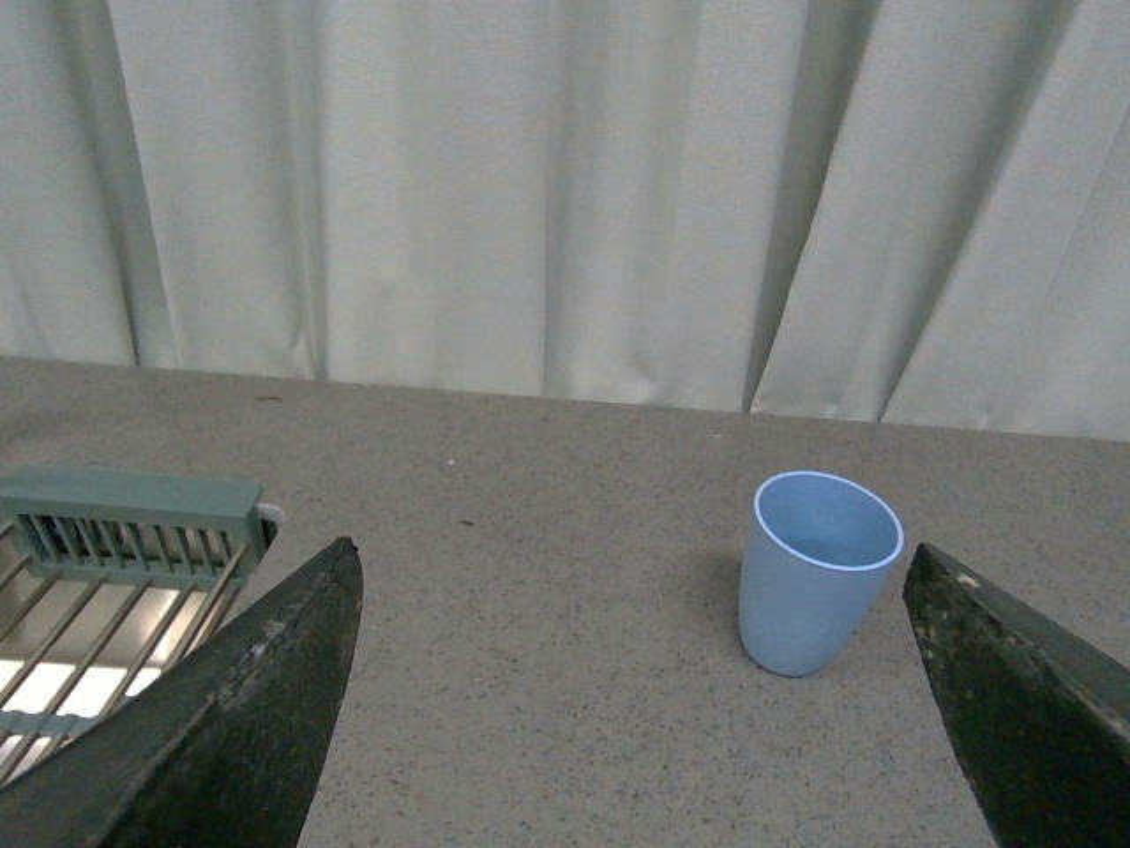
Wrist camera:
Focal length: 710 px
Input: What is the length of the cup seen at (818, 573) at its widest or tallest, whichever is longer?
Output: 5 inches
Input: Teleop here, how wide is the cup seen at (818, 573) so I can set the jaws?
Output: 3 inches
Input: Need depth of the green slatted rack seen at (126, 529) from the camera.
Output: 20 inches
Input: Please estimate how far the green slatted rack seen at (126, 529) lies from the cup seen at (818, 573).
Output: 18 inches
